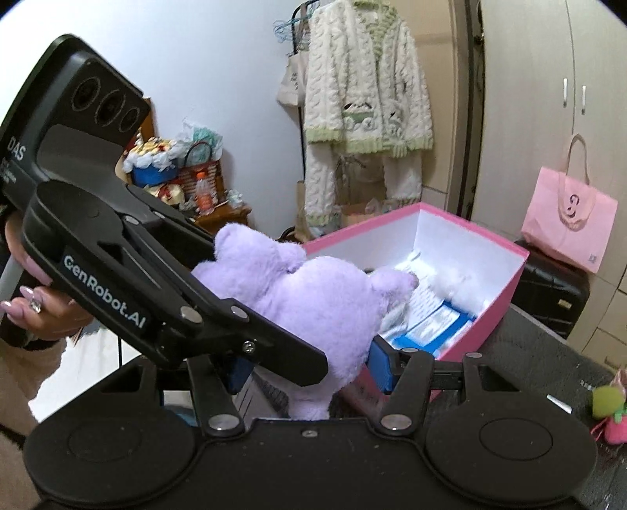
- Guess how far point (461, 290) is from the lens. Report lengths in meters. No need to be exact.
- 0.37 m or so.
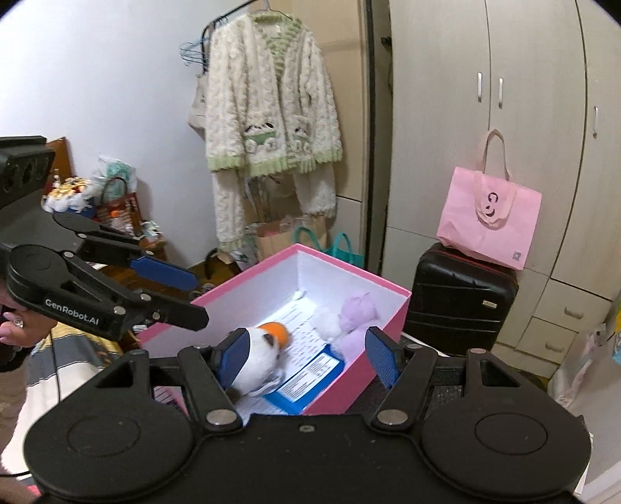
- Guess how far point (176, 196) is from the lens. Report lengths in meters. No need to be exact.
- 1.45 m or so.
